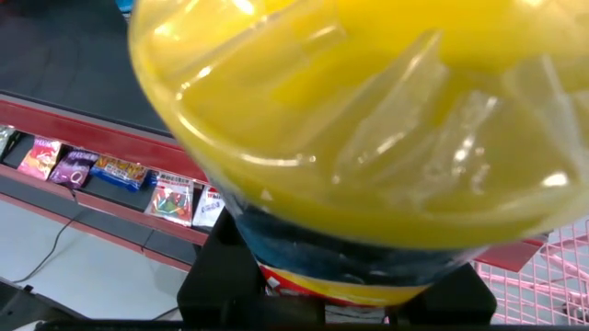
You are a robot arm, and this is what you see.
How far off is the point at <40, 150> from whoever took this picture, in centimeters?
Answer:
~84.7cm
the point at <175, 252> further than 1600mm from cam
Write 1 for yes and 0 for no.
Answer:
0
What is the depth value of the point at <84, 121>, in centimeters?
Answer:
~34.1cm
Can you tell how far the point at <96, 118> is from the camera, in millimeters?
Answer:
~340mm
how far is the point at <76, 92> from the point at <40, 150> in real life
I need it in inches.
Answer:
~25.9in
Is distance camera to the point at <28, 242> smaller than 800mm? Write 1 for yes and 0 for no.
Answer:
0
